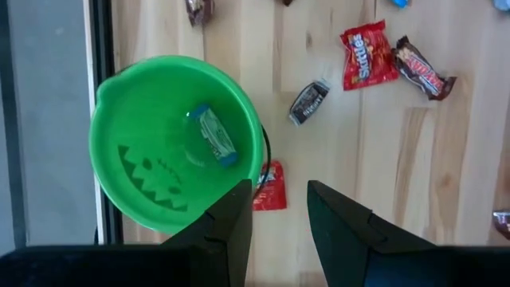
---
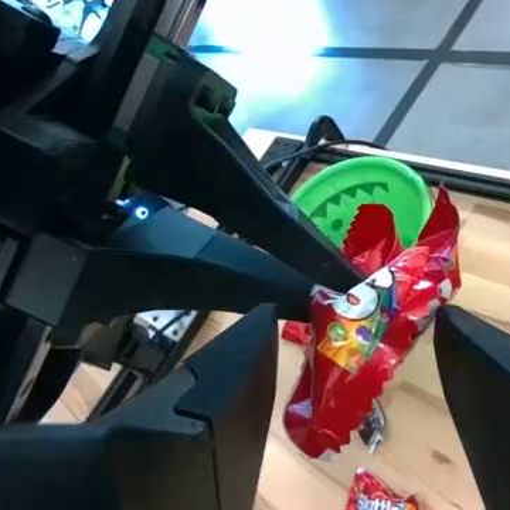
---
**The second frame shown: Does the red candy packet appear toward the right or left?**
right

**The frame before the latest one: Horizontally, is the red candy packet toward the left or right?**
right

